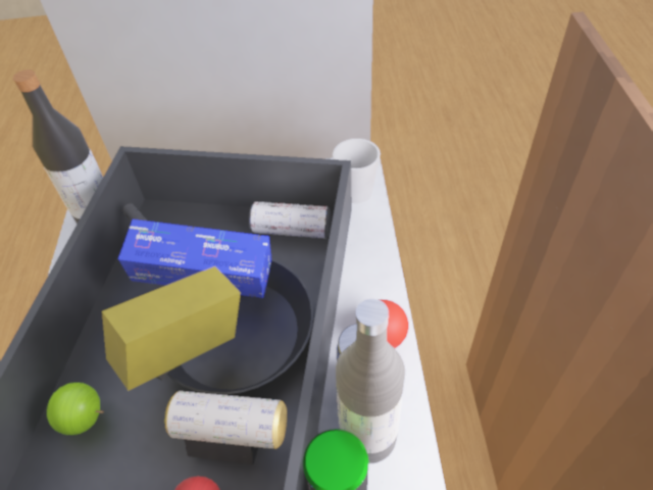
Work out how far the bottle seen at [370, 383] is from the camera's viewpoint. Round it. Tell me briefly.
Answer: Depth: 58 cm.
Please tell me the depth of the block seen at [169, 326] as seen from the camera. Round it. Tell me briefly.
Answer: It's roughly 68 cm from the lens.
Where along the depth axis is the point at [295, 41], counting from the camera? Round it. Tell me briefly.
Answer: That's 114 cm.
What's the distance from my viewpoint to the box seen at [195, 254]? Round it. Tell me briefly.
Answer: That's 82 cm.
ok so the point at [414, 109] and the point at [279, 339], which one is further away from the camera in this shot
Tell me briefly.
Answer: The point at [414, 109] is deeper.
